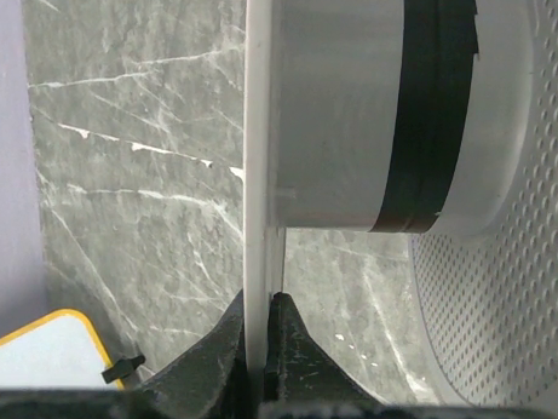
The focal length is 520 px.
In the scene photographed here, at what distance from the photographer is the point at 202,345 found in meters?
0.100

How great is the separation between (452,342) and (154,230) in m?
0.344

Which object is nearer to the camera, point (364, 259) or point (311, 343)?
point (311, 343)

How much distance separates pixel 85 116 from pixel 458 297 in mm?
417

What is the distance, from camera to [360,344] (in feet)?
1.171

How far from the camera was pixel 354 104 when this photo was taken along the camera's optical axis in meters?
0.130

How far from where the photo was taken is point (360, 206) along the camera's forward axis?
142 mm

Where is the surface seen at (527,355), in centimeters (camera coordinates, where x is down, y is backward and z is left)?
(3.6, -12.4, -6.1)

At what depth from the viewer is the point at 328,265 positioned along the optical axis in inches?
14.17

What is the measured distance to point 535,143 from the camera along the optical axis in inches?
5.10

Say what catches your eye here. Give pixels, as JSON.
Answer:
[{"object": "black band", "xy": [421, 91]}]

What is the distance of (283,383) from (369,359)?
0.290 meters

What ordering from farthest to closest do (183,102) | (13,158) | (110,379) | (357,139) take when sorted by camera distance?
1. (13,158)
2. (110,379)
3. (183,102)
4. (357,139)

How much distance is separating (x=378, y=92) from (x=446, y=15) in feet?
0.090

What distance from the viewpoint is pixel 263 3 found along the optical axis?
0.272 feet

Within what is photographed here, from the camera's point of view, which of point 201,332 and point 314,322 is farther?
point 201,332

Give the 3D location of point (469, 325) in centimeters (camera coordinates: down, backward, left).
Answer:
(3.5, -15.5, -5.7)

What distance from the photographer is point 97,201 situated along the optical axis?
0.507 meters
